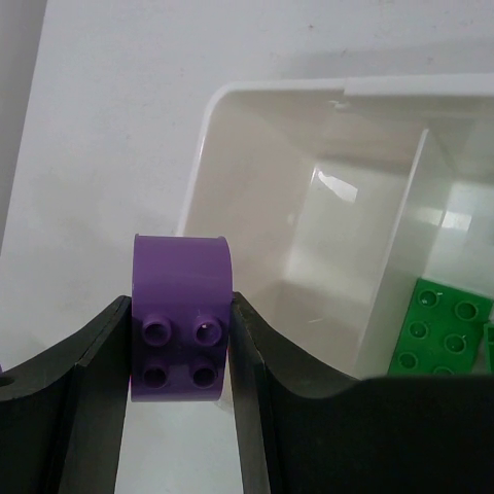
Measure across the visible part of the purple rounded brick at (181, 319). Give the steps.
Actual size ≈ 5.5 cm
Edge pixels: (181, 237), (181, 400)
Size in the image = 400 − 237 = 163 px
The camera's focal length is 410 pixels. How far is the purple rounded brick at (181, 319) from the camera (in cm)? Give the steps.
Depth = focal length × actual size / size in the image = 410 × 5.5 / 163 = 13.8 cm
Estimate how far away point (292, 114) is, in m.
0.188
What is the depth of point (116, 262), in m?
0.388
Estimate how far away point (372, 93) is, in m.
0.140
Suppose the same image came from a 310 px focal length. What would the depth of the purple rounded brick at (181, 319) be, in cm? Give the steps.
Depth = focal length × actual size / size in the image = 310 × 5.5 / 163 = 10.5 cm
